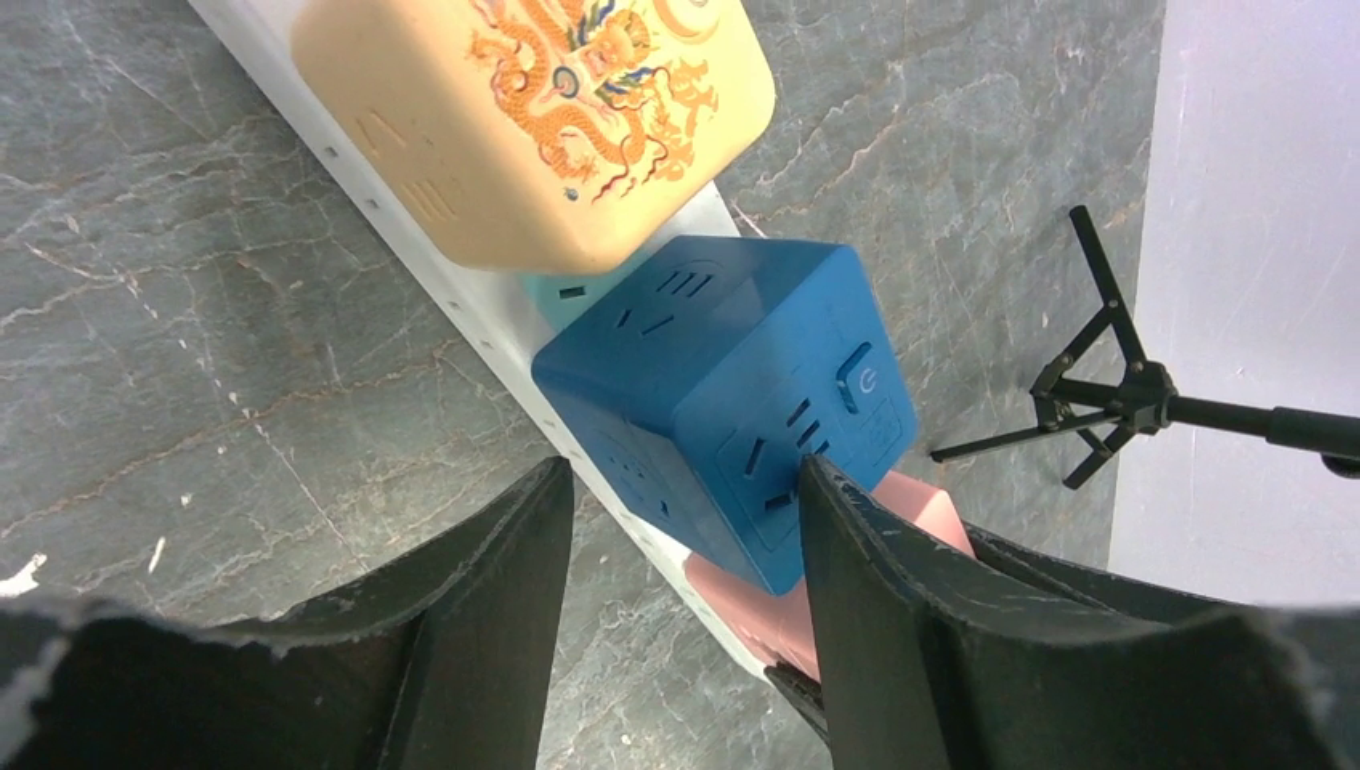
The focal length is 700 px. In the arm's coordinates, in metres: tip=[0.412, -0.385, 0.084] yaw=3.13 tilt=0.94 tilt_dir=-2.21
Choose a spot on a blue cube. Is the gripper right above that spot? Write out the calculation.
Blue cube: at (720, 372)
Spot straight below the gripper: (681, 473)
Gap right in the picture ≈ -0.005 m, ignoring height (the point only appears right of the landing spot because of the viewpoint)
Gap up in the picture ≈ 0.024 m
Picture right, in the arm's axes = (cos(yaw), sin(yaw)) = (cos(3.13), sin(3.13)) = (-1.000, 0.012)
Picture up, in the arm's axes = (-sin(yaw), cos(yaw)) = (-0.012, -1.000)
Move = gap right × picture right + gap up × picture up = -0.005 × (-1.000, 0.012) + 0.024 × (-0.012, -1.000) = (0.005, -0.024) m
Target = tip + move = (0.412, -0.385) + (0.005, -0.024) = (0.417, -0.409) m
Distance to move = √(0.005² + (-0.024)²) = 0.025 m
Lined up (within 0.02 m)? 0.025 ≥ 0.02, so no
